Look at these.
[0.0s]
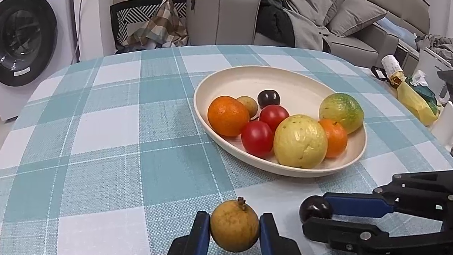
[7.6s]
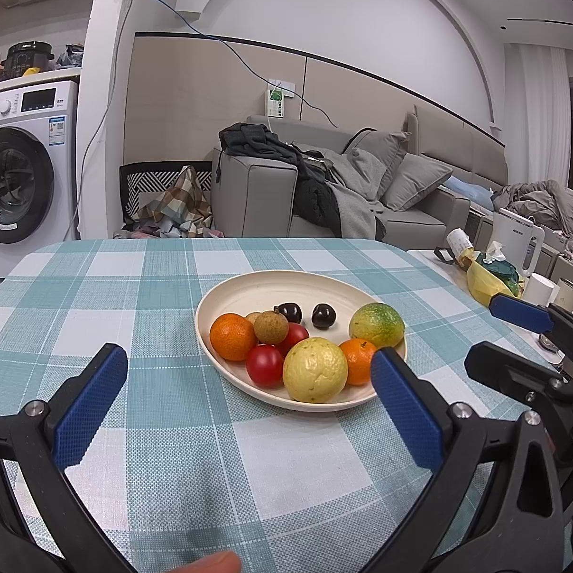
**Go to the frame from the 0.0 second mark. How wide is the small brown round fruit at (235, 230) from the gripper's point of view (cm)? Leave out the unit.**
2.6

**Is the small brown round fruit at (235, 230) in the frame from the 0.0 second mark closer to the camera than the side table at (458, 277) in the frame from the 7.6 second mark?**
Yes

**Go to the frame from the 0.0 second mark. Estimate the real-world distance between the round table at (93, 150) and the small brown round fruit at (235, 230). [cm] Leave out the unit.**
17.0

